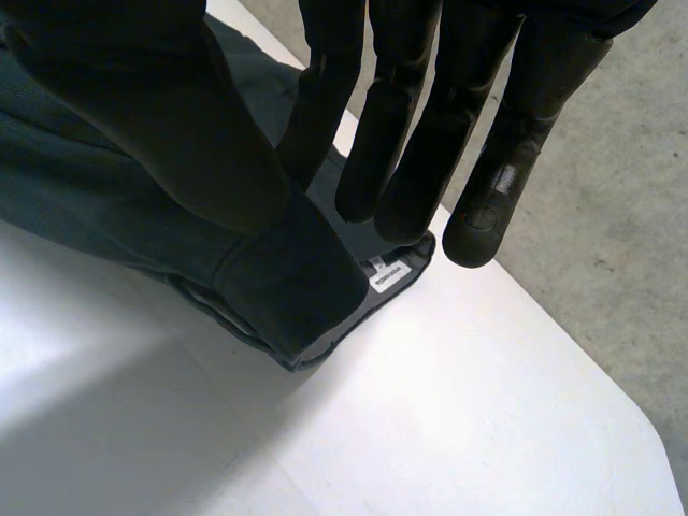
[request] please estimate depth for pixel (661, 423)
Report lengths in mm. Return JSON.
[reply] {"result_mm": 619}
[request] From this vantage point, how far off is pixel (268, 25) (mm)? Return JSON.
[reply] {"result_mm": 753}
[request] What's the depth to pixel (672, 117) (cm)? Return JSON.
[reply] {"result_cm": 52.7}
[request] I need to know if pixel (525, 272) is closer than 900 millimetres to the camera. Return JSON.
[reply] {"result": true}
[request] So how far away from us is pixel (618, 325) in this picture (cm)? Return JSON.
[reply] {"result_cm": 61.5}
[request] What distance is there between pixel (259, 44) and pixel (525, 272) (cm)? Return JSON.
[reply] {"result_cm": 55.4}
